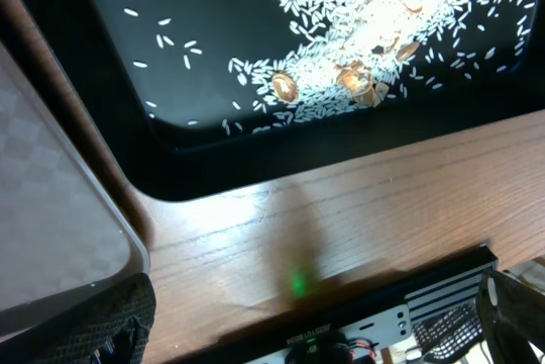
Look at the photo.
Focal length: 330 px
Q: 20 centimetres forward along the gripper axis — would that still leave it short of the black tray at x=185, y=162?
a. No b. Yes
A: a. No
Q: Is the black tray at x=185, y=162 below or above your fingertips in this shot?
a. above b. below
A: a. above
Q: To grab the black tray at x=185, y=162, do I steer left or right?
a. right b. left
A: b. left
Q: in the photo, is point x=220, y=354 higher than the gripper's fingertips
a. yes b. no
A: b. no
